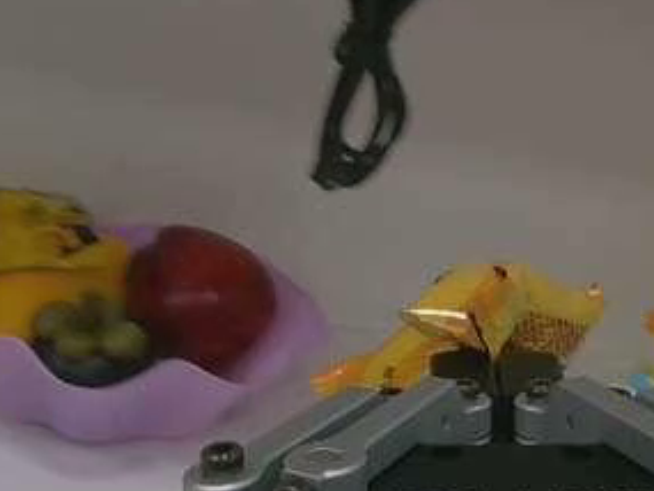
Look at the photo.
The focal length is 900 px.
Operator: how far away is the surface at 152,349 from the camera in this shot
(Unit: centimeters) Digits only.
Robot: 47.6
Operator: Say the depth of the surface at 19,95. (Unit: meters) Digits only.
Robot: 0.575
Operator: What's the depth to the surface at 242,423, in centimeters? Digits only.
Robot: 49.7
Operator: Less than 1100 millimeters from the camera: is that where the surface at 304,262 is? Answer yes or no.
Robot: yes
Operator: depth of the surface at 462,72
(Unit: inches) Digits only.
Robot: 24.2
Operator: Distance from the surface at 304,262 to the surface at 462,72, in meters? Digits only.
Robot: 0.174
